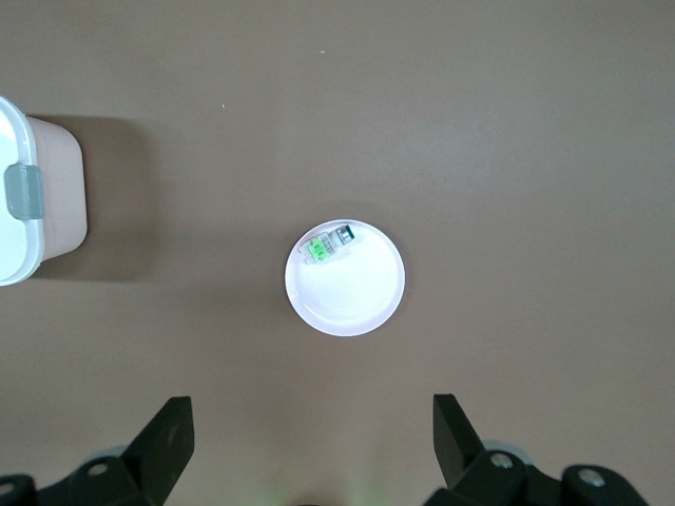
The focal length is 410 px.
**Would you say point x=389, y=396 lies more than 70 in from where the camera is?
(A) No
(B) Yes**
(A) No

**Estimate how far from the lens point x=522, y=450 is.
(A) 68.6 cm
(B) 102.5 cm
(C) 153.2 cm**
(A) 68.6 cm

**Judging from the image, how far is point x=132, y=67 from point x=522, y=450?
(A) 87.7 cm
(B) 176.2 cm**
(A) 87.7 cm

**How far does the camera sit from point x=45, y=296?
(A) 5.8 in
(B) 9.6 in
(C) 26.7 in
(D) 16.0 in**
(C) 26.7 in

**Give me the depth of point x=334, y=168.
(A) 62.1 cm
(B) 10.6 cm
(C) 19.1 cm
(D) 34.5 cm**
(A) 62.1 cm

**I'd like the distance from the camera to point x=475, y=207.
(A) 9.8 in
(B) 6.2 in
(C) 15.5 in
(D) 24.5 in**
(D) 24.5 in

